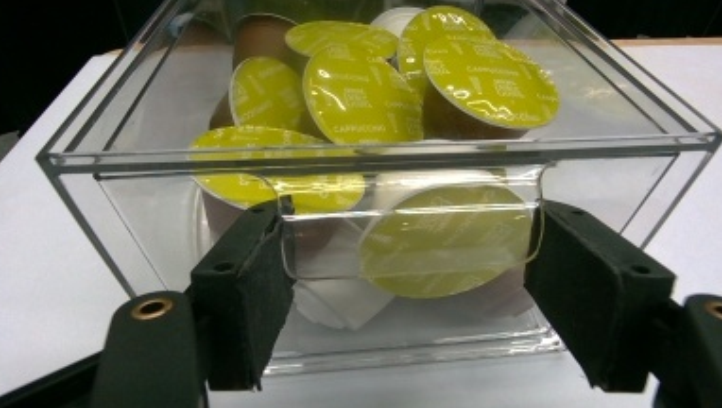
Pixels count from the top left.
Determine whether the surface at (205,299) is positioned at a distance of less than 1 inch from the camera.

no

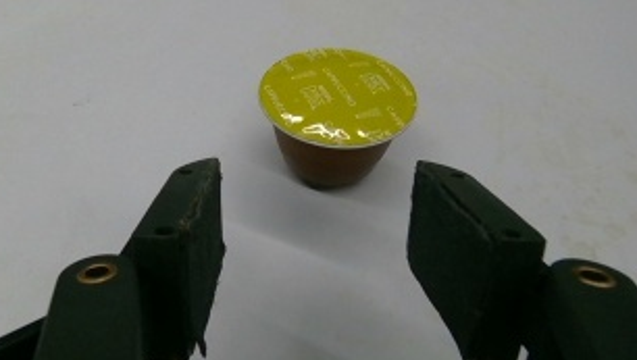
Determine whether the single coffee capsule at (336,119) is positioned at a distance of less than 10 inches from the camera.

yes

